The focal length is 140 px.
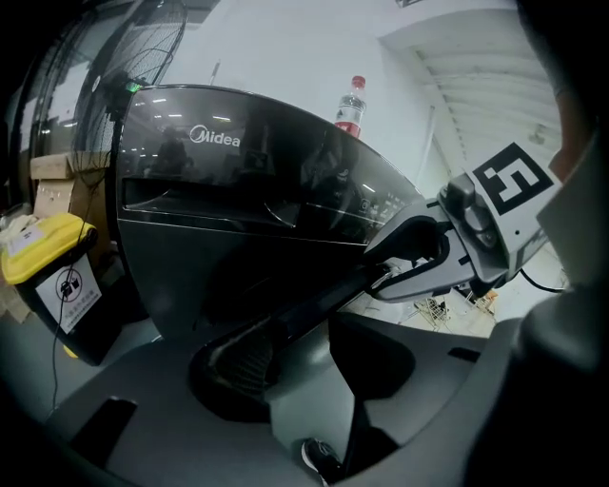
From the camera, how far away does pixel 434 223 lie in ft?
0.371

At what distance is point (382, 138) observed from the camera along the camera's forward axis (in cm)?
97.4

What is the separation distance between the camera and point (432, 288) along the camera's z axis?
0.296 feet

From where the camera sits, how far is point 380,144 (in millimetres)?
995

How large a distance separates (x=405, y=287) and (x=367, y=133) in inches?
50.59

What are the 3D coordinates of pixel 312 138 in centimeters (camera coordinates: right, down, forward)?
(1.0, -11.0, 12.9)

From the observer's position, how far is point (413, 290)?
0.101m

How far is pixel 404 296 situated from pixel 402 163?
1686 millimetres

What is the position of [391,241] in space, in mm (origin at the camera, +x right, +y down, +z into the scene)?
(100, -3, 147)

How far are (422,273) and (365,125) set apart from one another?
1276 mm

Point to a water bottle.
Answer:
[350,100]

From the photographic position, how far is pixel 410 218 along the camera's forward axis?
13.2 cm

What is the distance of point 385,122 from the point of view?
90.8cm

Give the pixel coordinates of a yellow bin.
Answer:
[49, 265]

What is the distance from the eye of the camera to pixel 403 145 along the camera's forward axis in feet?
3.594
